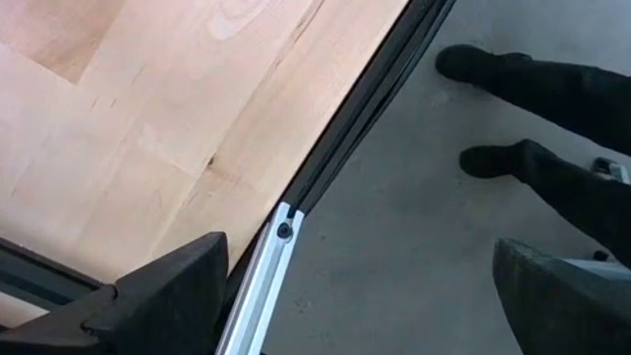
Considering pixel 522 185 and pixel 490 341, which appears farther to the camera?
pixel 490 341

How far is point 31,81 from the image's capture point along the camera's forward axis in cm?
24.5

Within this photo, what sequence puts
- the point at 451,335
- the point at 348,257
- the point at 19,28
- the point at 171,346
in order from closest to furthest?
the point at 171,346 → the point at 19,28 → the point at 348,257 → the point at 451,335

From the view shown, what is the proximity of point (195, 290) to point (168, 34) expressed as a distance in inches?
8.26

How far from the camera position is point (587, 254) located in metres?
1.428

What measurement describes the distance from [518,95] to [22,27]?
96.8 centimetres

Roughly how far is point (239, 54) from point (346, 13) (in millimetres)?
74

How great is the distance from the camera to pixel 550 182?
0.971 metres

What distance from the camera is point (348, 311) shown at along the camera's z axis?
1.295 m

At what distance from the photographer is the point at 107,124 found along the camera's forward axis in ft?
0.847

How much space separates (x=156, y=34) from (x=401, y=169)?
1.025 meters

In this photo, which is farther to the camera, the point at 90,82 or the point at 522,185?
the point at 522,185

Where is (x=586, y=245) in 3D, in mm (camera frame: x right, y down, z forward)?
(956, 238, 1419)

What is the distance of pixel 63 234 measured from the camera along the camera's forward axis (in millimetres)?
268

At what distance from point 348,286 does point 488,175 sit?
542mm

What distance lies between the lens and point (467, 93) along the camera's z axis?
1.198 m

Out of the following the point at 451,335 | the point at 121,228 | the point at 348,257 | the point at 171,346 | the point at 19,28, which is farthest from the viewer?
the point at 451,335

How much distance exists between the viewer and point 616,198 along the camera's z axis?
31.17 inches

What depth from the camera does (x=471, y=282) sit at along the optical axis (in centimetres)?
136.6

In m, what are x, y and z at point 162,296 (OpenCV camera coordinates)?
(-0.026, 0.020, 0.071)

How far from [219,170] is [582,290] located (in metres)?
0.234

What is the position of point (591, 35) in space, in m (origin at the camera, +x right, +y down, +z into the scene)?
(0.842, -0.433, 1.235)

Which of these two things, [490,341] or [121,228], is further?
[490,341]
